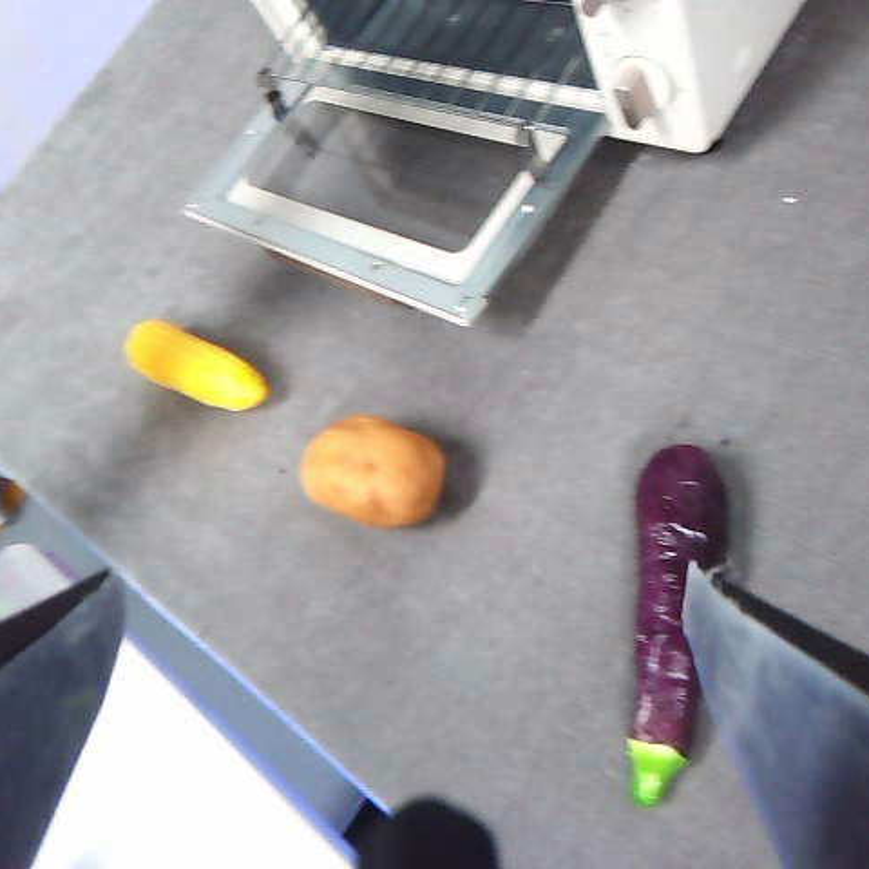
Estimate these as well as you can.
Distance the end effector must still advance to draw even with the eggplant at x=681, y=498? Use millimetres. Say it as you would aloud.
Answer:
Two hundred forty-one millimetres
Say whether the arm needs to shift left or right to align with the eggplant at x=681, y=498.
Answer:
Right
